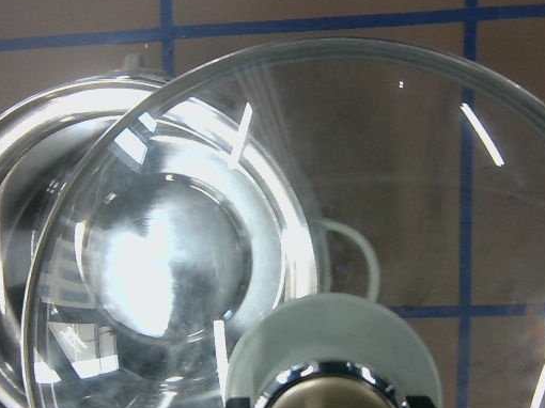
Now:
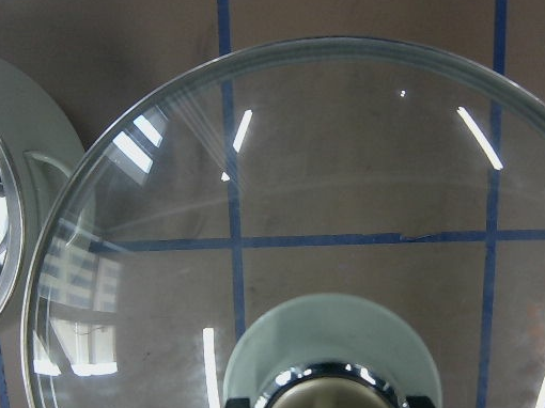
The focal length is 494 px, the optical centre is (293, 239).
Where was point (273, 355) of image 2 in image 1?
moved
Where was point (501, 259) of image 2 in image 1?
out of view
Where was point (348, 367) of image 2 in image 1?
moved
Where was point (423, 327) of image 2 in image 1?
out of view
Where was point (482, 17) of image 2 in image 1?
out of view
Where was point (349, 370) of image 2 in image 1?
moved
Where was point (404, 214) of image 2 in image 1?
out of view
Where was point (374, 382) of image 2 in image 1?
moved
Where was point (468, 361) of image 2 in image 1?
out of view
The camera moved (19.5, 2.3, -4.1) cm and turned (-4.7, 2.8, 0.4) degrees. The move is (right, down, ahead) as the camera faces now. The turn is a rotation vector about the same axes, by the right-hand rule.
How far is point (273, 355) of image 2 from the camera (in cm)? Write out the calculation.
Match in image 1: it moved, so can't triangulate
Estimated depth: about 15.6 cm
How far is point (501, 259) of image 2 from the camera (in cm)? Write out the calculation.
Match in image 1: out of view, so can't triangulate
Estimated depth: about 44.3 cm
